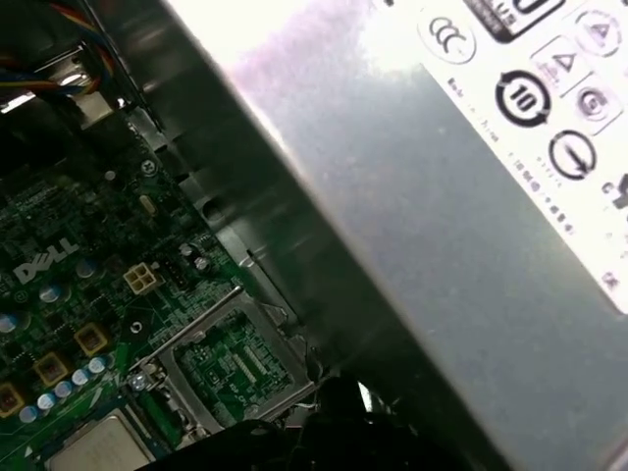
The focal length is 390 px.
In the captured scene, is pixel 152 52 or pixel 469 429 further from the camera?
pixel 152 52

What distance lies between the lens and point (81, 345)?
15.3cm

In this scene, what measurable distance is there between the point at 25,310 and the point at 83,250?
33 mm

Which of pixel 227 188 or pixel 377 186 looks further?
pixel 227 188

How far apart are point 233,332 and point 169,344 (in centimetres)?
2.7

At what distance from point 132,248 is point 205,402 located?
7.3 centimetres

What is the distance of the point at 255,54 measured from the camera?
0.04 meters

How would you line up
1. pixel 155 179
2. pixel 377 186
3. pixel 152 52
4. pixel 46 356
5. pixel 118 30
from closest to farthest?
pixel 377 186
pixel 152 52
pixel 118 30
pixel 46 356
pixel 155 179

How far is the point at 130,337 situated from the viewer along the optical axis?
6.42 inches

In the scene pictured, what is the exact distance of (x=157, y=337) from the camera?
16.5cm

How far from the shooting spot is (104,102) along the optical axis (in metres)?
0.15

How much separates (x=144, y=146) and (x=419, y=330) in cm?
17.2

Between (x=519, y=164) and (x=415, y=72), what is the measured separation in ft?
0.05

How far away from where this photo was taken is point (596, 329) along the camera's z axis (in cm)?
4.0

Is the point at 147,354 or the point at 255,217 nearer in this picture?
the point at 255,217

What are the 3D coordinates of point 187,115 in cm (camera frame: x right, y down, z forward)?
(-2.5, -2.4, 7.6)

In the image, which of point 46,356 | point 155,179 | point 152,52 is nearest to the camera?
point 152,52

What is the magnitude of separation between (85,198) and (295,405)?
5.09 inches

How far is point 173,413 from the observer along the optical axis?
159 millimetres

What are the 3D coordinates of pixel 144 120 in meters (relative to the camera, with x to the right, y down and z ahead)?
(-0.081, -0.057, 0.184)

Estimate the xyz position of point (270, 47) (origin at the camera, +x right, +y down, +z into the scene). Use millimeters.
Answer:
(-5, -20, 40)

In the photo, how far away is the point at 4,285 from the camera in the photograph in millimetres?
160

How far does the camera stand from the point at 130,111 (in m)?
0.18
